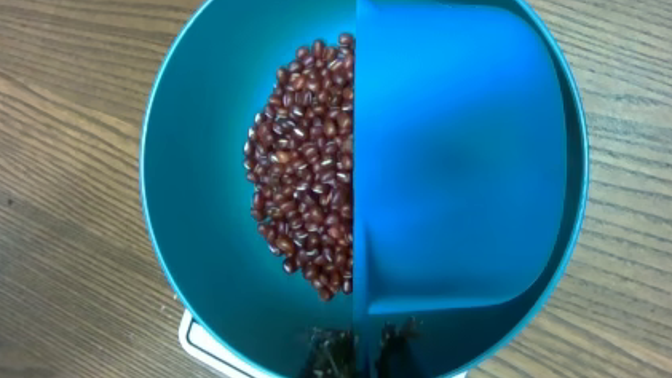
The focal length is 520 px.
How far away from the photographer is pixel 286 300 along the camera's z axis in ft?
0.767

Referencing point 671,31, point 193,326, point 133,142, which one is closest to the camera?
point 671,31

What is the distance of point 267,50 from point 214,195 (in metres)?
0.070

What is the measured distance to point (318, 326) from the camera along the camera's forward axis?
0.740ft

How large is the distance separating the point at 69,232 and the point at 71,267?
0.022 m

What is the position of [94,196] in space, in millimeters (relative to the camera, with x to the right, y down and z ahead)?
(-149, 5, 336)

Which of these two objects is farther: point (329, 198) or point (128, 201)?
point (128, 201)

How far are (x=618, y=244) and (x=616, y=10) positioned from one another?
0.120 m

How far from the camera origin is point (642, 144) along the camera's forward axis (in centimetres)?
24.8

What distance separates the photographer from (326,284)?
24.1 centimetres

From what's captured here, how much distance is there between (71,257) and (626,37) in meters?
0.349

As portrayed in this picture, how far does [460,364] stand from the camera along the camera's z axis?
0.176 metres

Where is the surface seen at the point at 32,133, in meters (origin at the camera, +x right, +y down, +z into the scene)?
(-0.195, -0.036, 0.348)

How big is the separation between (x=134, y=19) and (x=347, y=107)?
0.570ft

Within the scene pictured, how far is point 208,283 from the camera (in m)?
0.214

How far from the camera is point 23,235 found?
1.150 feet

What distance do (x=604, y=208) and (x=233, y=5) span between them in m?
0.201

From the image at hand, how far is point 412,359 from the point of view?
0.079 metres

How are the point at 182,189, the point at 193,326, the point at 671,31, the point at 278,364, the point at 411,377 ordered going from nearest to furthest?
the point at 411,377
the point at 278,364
the point at 182,189
the point at 671,31
the point at 193,326

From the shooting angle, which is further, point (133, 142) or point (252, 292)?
point (133, 142)

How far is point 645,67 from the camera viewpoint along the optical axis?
0.812 feet

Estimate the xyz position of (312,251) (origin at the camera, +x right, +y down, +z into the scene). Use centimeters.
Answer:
(-1.0, 2.8, 24.2)

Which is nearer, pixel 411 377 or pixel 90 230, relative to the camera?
pixel 411 377
